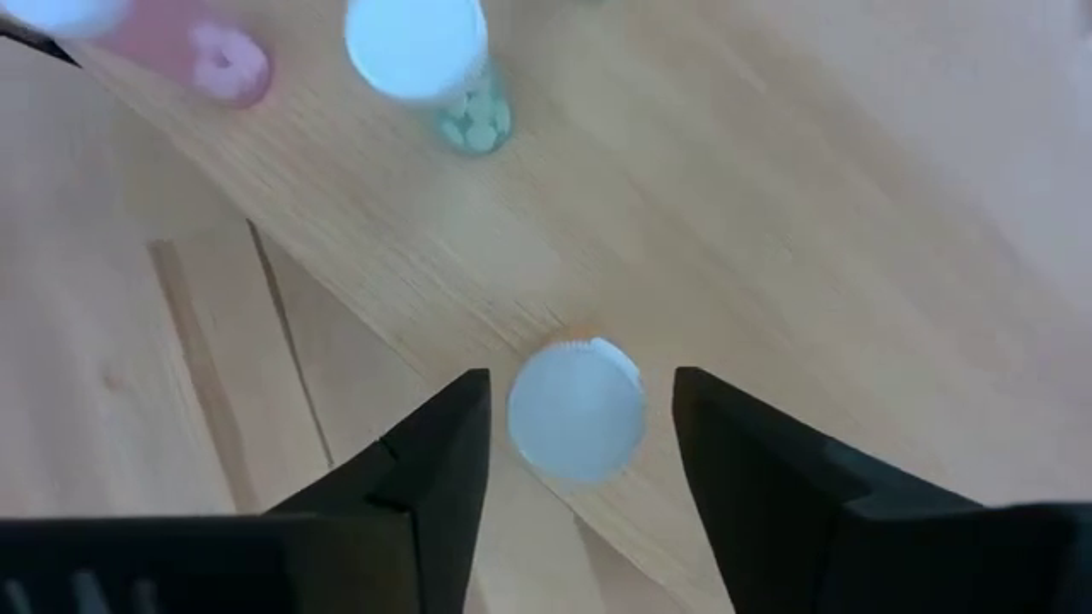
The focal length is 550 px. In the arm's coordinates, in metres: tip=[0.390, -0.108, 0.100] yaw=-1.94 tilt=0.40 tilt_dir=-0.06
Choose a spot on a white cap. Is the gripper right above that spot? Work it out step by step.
White cap: at (577, 391)
Spot straight below the gripper: (595, 394)
Gap right in the image: about -0.004 m
Gap up in the image: about 0.002 m
Image right, in the arm's axes = (cos(yaw), sin(yaw)) = (cos(-1.94), sin(-1.94)) = (-0.361, -0.933)
Image up, in the arm's axes = (-sin(yaw), cos(yaw)) = (0.933, -0.361)
Move = gap right * image right + gap up * image up = -0.004 * (-0.361, -0.933) + 0.002 * (0.933, -0.361) = (0.003, 0.003) m
Target = tip + move = (0.390, -0.108) + (0.003, 0.003) = (0.393, -0.105) m
Length of the move = sqrt(0.003^2 + 0.003^2) = 0.004 m
Lined up (within 0.02 m)? 0.004 < 0.02, so yes
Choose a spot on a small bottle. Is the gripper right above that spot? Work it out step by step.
Small bottle: at (415, 40)
Spot straight below the gripper: (595, 394)
Gap right in the image: about -0.033 m
Gap up in the image: about 0.066 m
Image right, in the arm's axes = (cos(yaw), sin(yaw)) = (cos(-1.94), sin(-1.94)) = (-0.361, -0.933)
Image up, in the arm's axes = (-sin(yaw), cos(yaw)) = (0.933, -0.361)
Move = gap right * image right + gap up * image up = -0.033 * (-0.361, -0.933) + 0.066 * (0.933, -0.361) = (0.073, 0.007) m
Target = tip + move = (0.390, -0.108) + (0.073, 0.007) = (0.463, -0.101) m
Length of the move = sqrt(0.073^2 + 0.007^2) = 0.073 m
Lined up (within 0.02 m)? 0.073 >= 0.02, so no
